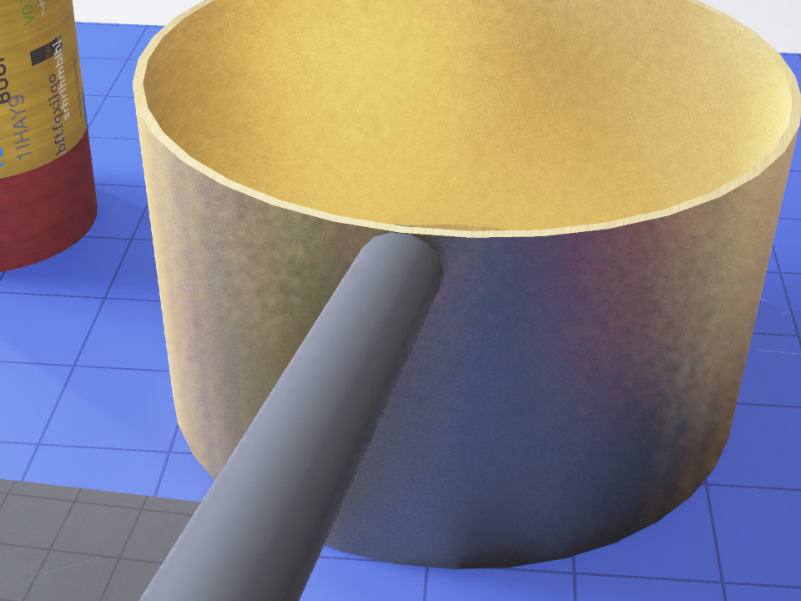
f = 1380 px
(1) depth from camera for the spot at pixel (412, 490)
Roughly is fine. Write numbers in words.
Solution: thirty-nine centimetres
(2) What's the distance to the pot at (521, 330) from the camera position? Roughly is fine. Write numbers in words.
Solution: thirty-five centimetres
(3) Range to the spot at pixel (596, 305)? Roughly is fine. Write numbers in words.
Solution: thirty-five centimetres
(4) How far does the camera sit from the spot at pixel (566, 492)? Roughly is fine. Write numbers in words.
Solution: thirty-nine centimetres
